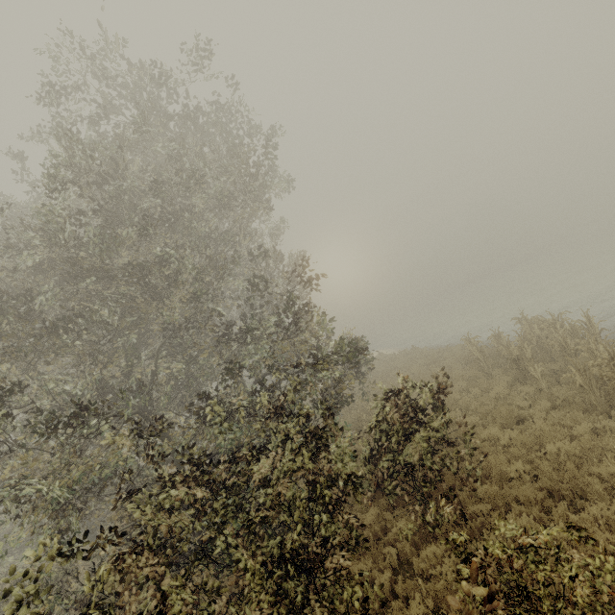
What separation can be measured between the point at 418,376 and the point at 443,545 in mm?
12398

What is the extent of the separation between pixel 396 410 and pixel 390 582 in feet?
11.3

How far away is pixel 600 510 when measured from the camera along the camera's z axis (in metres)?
5.80

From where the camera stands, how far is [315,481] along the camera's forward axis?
210 inches

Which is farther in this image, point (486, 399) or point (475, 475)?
point (486, 399)

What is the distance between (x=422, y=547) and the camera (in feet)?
23.1

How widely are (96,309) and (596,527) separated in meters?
11.3

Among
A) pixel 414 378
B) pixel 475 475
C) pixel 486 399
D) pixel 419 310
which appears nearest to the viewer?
pixel 475 475

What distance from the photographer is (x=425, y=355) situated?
22.6 metres

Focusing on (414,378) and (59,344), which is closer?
(59,344)

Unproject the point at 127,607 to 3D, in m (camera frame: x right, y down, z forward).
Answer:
(-2.53, 4.22, 4.32)

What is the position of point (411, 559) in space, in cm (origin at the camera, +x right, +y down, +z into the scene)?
(229, 554, 675)

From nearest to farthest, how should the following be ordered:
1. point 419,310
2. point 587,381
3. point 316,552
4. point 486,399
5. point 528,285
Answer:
point 316,552 < point 587,381 < point 486,399 < point 528,285 < point 419,310

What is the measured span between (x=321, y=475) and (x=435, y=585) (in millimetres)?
3010

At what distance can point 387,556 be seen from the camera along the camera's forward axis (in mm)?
6867

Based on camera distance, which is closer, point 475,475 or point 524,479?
point 524,479

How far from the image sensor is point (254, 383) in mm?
12180

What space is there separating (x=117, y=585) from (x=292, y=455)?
271 centimetres

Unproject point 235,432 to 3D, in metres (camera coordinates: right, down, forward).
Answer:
(-1.80, 3.15, 7.71)

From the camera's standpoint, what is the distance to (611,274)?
24.1 m
